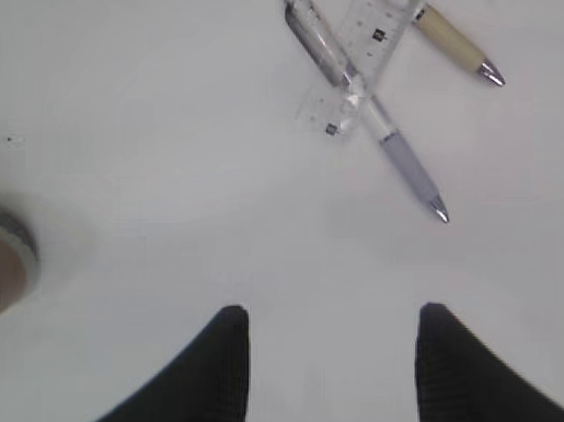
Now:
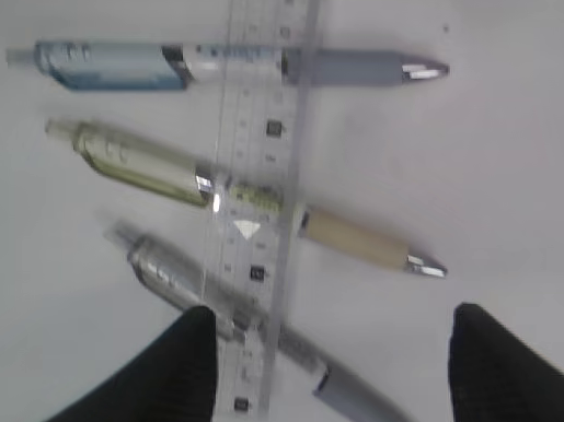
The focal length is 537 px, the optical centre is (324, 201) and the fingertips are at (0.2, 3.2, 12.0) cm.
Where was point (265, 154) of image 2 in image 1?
out of view
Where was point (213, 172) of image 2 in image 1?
out of view
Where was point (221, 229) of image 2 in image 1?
out of view
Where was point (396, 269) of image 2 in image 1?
[471, 72]
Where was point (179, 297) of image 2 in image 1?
[312, 37]
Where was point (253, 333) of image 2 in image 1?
[358, 81]
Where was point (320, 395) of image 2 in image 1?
[384, 145]
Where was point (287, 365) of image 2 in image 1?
[372, 113]
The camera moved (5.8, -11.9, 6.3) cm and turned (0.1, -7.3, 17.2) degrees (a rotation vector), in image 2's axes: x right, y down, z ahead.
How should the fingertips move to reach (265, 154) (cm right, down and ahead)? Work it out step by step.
Same point in image 1: out of view, so can't triangulate
Estimated depth ≈ 19.4 cm
Right of the camera = (x - centre x) × depth / focal length = (265 - 324) × 19.4 / 537 = -2.1 cm
Down from the camera = (y - centre y) × depth / focal length = (154 - 201) × 19.4 / 537 = -1.7 cm
From the fingertips = (right, down, depth) - fingertips = (-2.1, -1.7, 19.4) - (0.2, 3.2, 12.0) = (-2.3, -4.9, 7.4) cm
Would closing now pinch that exact spot? no
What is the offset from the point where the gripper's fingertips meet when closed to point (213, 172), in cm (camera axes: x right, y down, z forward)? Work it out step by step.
Same point in image 1: out of view, so can't triangulate
Estimated depth ≈ 19.5 cm
Right of the camera = (x - centre x) × depth / focal length = (213 - 324) × 19.5 / 537 = -4.0 cm
Down from the camera = (y - centre y) × depth / focal length = (172 - 201) × 19.5 / 537 = -1.1 cm
From the fingertips = (right, down, depth) - fingertips = (-4.0, -1.1, 19.5) - (0.2, 3.2, 12.0) = (-4.2, -4.3, 7.5) cm
Would closing now pinch that exact spot? no
